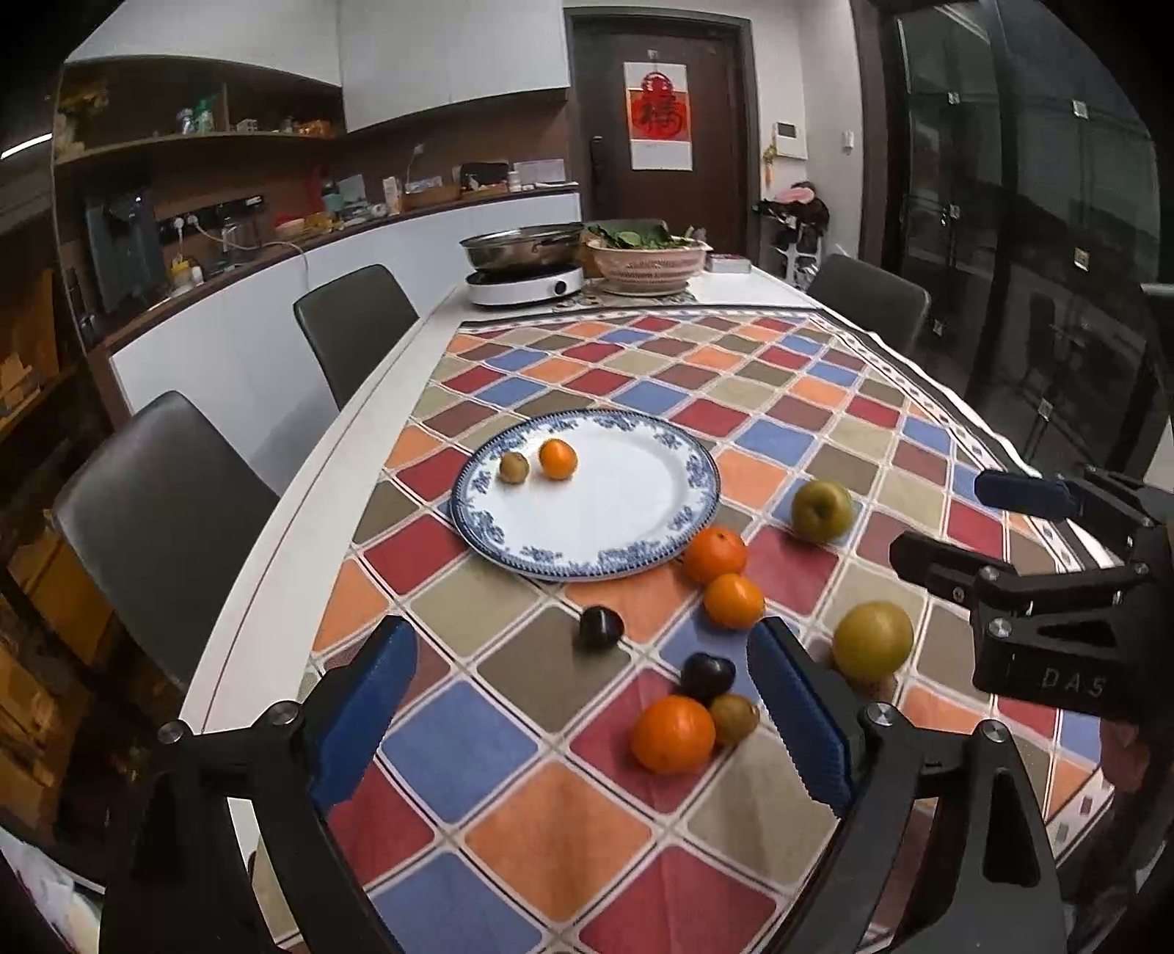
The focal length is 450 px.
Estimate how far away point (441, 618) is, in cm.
28.2
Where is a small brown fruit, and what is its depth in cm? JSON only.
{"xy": [513, 467], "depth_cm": 36.9}
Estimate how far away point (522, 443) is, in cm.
42.0
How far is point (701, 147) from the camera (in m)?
1.81
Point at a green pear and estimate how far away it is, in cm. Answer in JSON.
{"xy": [821, 509], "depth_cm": 28.4}
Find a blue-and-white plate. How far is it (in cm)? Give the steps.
Position in the image: (682, 514)
Edge pixels: (449, 495), (720, 495)
Apparent span = 720 - 449 = 271 px
Real span ≈ 21.5 cm
Distance = focal length * real span / apparent span = 450 * 21.5 / 271 = 35.7 cm
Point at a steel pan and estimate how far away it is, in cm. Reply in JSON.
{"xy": [516, 252], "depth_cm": 76.7}
